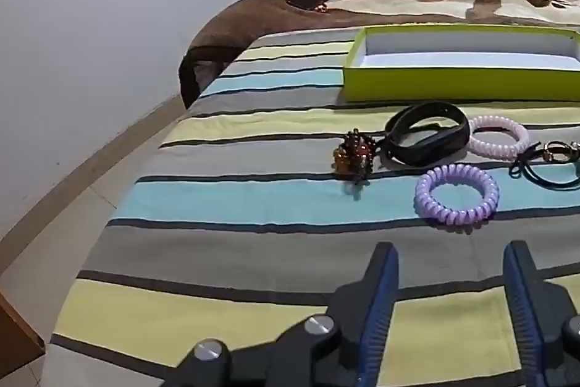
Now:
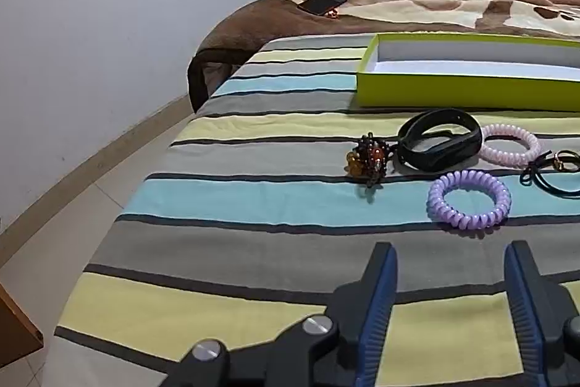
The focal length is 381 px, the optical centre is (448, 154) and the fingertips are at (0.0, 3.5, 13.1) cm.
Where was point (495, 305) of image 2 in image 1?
[484, 303]
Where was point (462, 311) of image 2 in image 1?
[449, 309]
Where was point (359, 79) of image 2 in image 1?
[346, 74]
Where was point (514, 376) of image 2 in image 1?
[502, 375]
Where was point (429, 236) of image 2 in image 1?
[416, 232]
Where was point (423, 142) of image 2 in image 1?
[410, 136]
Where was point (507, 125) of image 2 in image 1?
[496, 116]
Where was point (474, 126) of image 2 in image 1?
[461, 119]
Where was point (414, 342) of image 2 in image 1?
[400, 341]
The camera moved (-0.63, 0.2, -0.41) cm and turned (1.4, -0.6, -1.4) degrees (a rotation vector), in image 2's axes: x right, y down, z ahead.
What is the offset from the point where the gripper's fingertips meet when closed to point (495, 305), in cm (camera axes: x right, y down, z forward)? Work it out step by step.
Match in image 1: (484, 303)
Lens distortion: too large to triangulate
Depth by eye ≈ 17.5 cm
Right of the camera ≈ 2.3 cm
Down from the camera ≈ 7.4 cm
Offset = (right, down, depth) - fingertips = (2.3, 7.4, 17.5) - (0.0, 3.5, 13.1) = (2.3, 3.9, 4.4) cm
Between the fingers? no
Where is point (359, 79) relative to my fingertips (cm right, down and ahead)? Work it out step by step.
Match in image 1: (346, 74)
Lens distortion: small
With the camera's turn undone = (346, 74) rotated by (-1.4, 0.6, 1.4) degrees = (353, 81)
Disparity in x = 353 - 359 = -6 px, too small to triangulate
Depth by eye ≈ 33.9 cm
Right of the camera ≈ -8.3 cm
Down from the camera ≈ -6.9 cm
Offset = (right, down, depth) - fingertips = (-8.3, -6.9, 33.9) - (0.0, 3.5, 13.1) = (-8.3, -10.4, 20.8) cm
Between the fingers? no
